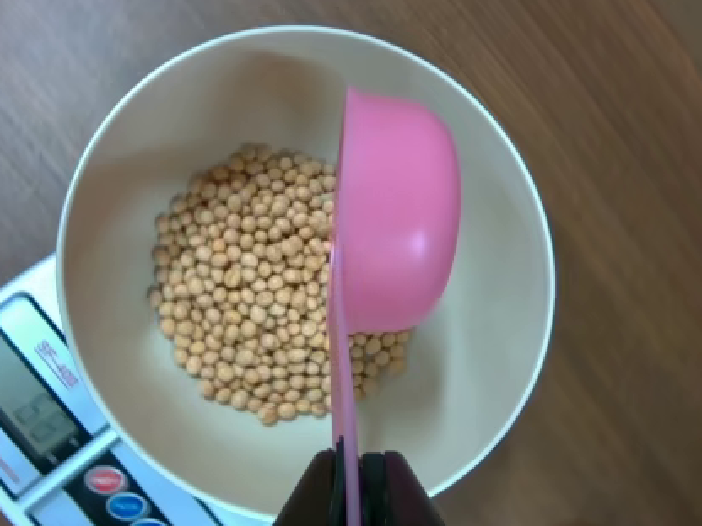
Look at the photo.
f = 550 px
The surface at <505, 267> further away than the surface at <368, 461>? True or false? True.
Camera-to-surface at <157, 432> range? 17.3 cm.
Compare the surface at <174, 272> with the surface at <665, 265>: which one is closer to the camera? The surface at <174, 272>.
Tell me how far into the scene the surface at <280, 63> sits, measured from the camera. 20.2 cm.
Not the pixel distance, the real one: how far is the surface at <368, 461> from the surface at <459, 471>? 10.6 cm.
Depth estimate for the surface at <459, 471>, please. 17.8 cm.
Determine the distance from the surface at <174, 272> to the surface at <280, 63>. 8.8 cm.
